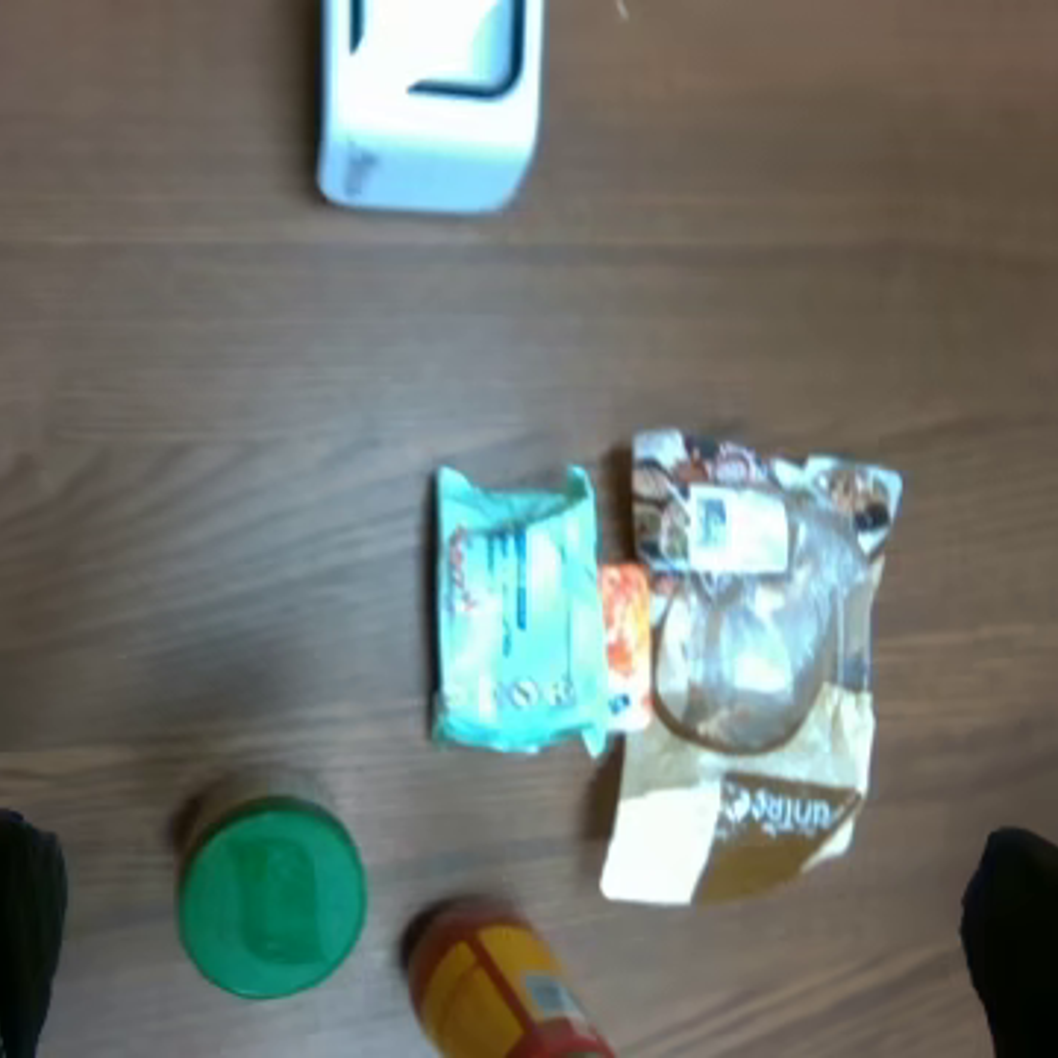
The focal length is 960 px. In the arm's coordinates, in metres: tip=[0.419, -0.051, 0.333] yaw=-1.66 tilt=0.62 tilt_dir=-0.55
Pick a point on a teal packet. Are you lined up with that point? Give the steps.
Teal packet: pixel (518, 568)
Going straight down, the gripper lands at: (268, 670)
Offset right in the picture ≈ 0.102 m
Offset up in the picture ≈ 0.046 m
Picture right, in the arm's axes = (cos(yaw), sin(yaw)) = (cos(-1.66), sin(-1.66)) = (-0.089, -0.996)
Picture up, in the arm's axes = (-sin(yaw), cos(yaw)) = (0.996, -0.089)
Move = offset right × picture right + offset up × picture up = 0.102 × (-0.089, -0.996) + 0.046 × (0.996, -0.089) = (0.037, -0.106) m
New position = tip + move = (0.419, -0.051) + (0.037, -0.106) = (0.456, -0.157) m
Length of the move = √(0.037² + (-0.106)²) = 0.112 m
Lined up (within 0.02 m)? 0.112 ≥ 0.02, so no
